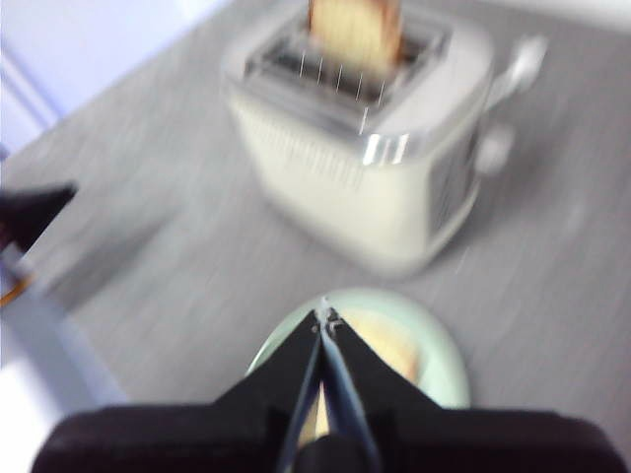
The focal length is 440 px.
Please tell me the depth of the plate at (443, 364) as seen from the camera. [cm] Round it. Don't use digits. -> forty centimetres
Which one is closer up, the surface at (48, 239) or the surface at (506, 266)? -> the surface at (506, 266)
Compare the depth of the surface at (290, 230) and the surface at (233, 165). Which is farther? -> the surface at (233, 165)
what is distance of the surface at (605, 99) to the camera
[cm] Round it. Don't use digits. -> fifty-seven centimetres
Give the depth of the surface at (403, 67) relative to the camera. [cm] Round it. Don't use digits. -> thirty-eight centimetres
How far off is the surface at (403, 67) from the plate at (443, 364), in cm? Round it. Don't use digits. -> twenty-six centimetres
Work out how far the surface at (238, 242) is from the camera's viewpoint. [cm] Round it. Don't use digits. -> fifty-five centimetres
